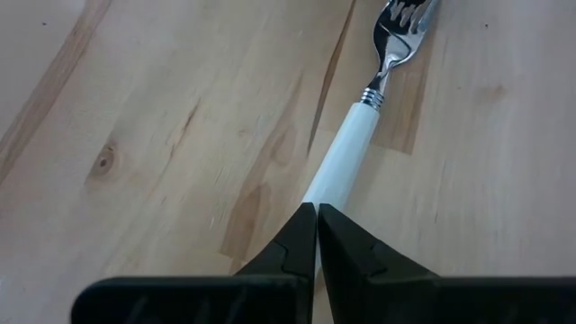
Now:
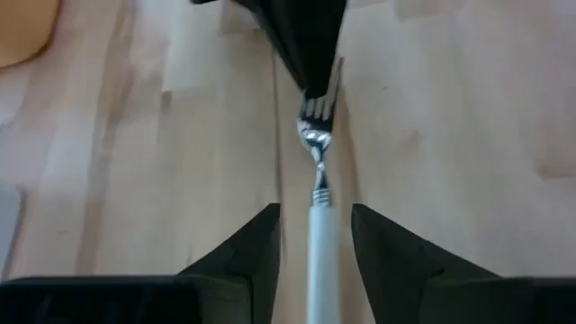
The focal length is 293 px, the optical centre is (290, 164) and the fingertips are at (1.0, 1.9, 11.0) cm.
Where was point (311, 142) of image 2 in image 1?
[384, 49]
